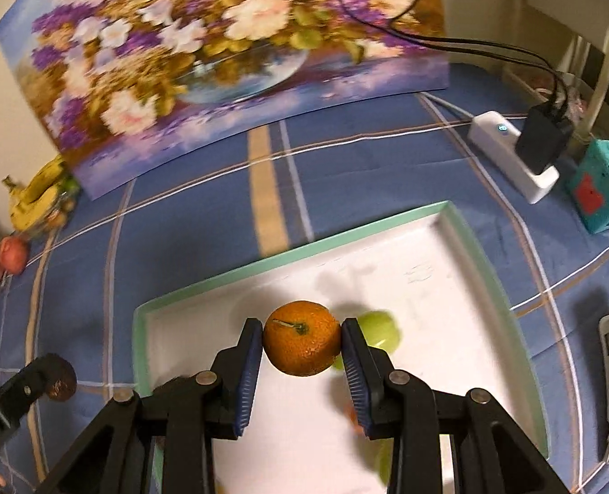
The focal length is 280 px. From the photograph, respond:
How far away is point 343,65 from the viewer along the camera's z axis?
0.945ft

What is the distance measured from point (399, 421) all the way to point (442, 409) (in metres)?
0.014

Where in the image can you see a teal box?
[607, 191]

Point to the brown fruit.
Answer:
[58, 380]

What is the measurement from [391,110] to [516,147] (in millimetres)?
163

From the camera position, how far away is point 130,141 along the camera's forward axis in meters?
0.311

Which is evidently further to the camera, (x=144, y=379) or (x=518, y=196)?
(x=518, y=196)

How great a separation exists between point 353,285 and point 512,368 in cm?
14.9

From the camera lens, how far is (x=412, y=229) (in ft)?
0.733

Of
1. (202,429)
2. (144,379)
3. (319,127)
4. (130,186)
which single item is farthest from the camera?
(130,186)

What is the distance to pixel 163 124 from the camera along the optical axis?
1.006 feet

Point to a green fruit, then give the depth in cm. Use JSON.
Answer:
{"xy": [379, 329], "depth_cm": 16.4}

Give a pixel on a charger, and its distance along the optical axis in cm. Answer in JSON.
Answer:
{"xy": [522, 153], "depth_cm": 20.5}

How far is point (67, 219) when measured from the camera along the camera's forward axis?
35.4 centimetres

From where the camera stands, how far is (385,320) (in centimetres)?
16.7

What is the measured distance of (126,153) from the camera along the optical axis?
1.056 feet

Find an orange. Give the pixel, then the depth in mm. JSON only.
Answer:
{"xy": [302, 338], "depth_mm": 105}

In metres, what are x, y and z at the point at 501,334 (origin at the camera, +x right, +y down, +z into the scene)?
(0.150, 0.065, 0.164)

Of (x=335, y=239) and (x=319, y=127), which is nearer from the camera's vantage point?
(x=335, y=239)

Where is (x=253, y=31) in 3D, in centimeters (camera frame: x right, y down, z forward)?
(-5.6, -24.7, 24.3)

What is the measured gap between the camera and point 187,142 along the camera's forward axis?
0.334m

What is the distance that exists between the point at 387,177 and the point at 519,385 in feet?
0.724
